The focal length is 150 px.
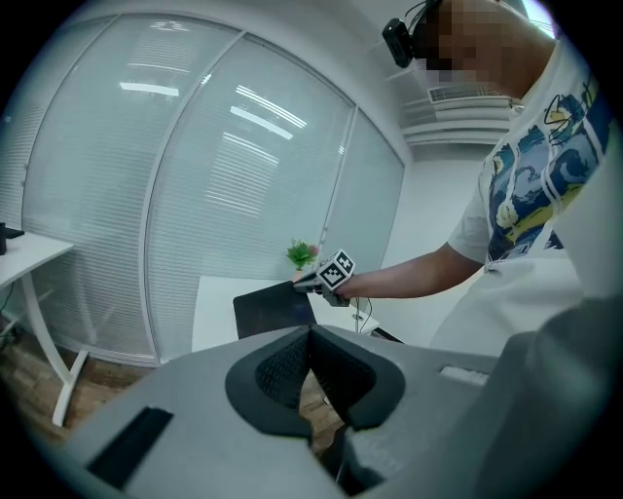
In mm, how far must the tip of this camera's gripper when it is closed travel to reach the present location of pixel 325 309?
732

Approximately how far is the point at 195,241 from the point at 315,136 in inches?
43.26

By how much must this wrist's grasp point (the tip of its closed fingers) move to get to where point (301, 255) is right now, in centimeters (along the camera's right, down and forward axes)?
(-7.0, -1.2, 73.2)

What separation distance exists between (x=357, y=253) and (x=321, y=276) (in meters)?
1.26

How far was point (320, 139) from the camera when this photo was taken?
997 mm

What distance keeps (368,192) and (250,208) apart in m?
1.20

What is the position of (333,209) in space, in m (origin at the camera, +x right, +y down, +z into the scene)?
(0.182, -0.337, 1.214)

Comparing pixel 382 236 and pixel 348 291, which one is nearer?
pixel 348 291

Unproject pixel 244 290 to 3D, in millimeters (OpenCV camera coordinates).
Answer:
(-361, 227, 734)

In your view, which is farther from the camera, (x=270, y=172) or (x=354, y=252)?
(x=354, y=252)

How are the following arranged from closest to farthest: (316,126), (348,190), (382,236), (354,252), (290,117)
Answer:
(290,117), (316,126), (348,190), (354,252), (382,236)

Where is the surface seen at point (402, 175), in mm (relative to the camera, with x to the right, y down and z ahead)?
(1334, -1074, 1838)

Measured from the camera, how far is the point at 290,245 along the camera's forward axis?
3.447 feet

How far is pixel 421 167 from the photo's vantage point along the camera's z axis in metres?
1.82

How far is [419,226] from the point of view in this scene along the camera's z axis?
1.81 m

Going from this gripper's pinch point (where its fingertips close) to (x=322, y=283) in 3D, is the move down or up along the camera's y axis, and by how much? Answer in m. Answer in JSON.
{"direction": "down", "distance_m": 0.038}

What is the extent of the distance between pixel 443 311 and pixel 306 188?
6.980 feet

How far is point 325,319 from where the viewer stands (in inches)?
26.80

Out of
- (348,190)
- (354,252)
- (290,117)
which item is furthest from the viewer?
(354,252)

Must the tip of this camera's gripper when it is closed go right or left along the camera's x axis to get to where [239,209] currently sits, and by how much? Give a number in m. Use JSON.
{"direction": "left", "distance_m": 0.434}

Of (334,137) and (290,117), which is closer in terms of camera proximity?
(290,117)

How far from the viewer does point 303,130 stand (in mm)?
901

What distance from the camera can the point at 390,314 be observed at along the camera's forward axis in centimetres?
189.7

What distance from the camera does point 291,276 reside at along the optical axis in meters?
1.10

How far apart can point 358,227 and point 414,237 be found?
104.1 cm

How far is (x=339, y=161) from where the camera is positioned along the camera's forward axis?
1.14 m

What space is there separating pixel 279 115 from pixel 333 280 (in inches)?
43.23
